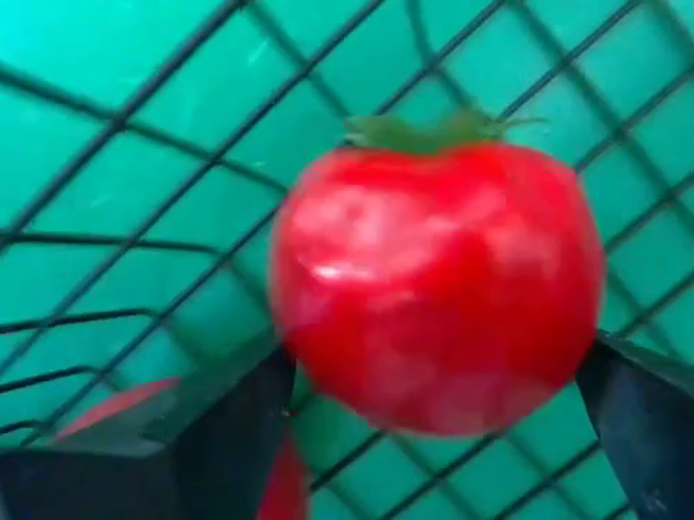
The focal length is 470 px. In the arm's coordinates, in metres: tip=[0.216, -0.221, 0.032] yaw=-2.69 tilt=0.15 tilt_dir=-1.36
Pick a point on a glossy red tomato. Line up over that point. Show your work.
Glossy red tomato: pixel (433, 289)
Spot straight below the gripper: (437, 347)
Error right in the image ≈ -0.004 m
Error up in the image ≈ 0.022 m
Image right, in the arm's axes = (cos(yaw), sin(yaw)) = (cos(-2.69), sin(-2.69)) = (-0.900, -0.436)
Image up, in the arm's axes = (-sin(yaw), cos(yaw)) = (0.436, -0.900)
Move = error right * image right + error up * image up = -0.004 * (-0.900, -0.436) + 0.022 * (0.436, -0.900) = (0.013, -0.018) m
Goal = tip + move = (0.216, -0.221) + (0.013, -0.018) = (0.229, -0.239) m
Distance to move = sqrt(0.013^2 + (-0.018)^2) = 0.022 m
Lined up before moving (within 0.02 m)? 0.022 >= 0.02, so no
